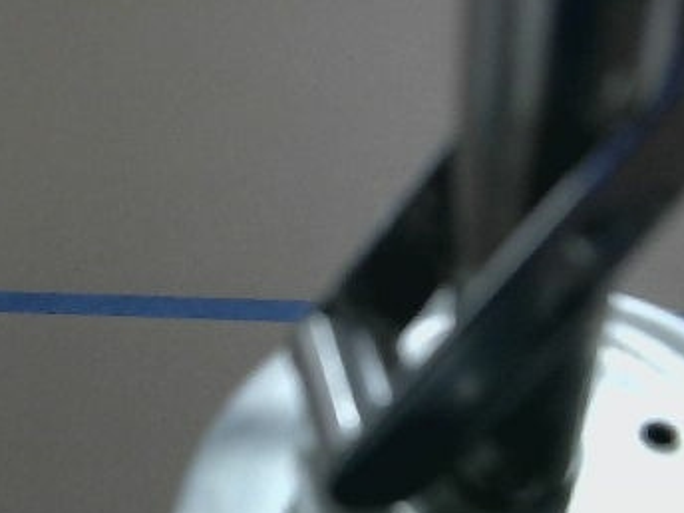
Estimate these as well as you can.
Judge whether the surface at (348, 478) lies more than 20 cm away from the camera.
No

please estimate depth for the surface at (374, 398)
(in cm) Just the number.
16.1

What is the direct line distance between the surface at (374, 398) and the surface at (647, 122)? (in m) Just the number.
0.069

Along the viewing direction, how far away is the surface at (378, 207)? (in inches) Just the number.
13.9

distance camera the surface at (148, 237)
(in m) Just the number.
0.345

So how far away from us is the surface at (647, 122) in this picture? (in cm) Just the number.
11.8

